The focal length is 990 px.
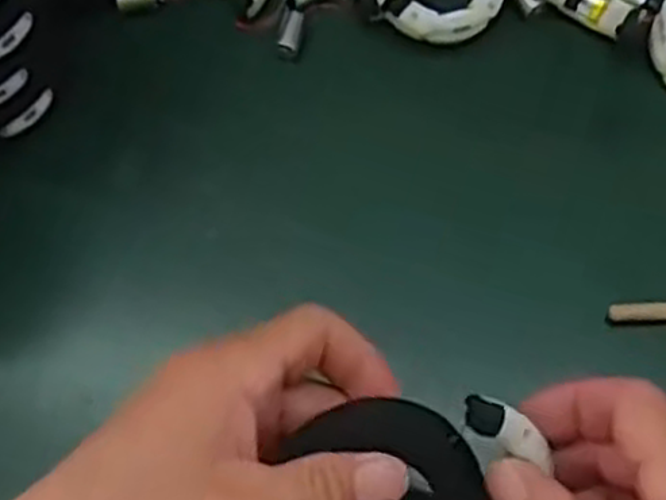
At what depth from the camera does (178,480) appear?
0.29 metres

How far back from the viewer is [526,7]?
1.506 feet

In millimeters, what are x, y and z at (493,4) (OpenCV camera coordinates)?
(73, -111, 455)

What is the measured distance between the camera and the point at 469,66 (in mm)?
458

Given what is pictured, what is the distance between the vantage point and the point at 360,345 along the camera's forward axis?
337 mm

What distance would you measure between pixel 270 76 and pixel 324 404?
0.609ft

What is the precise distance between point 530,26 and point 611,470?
222mm

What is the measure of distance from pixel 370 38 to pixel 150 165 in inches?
4.62

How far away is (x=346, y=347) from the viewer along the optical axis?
33.5 centimetres

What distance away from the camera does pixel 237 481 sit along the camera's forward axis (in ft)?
0.98

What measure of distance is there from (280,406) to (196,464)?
44mm

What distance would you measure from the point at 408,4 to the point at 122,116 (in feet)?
0.46

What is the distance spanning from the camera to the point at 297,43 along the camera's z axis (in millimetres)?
464

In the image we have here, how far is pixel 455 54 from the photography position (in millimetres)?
461

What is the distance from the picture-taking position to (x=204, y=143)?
0.46 metres

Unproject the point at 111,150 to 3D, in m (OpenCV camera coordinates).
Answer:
(-0.099, -0.044, 0.456)

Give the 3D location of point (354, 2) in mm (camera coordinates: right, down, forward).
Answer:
(11, -115, 472)
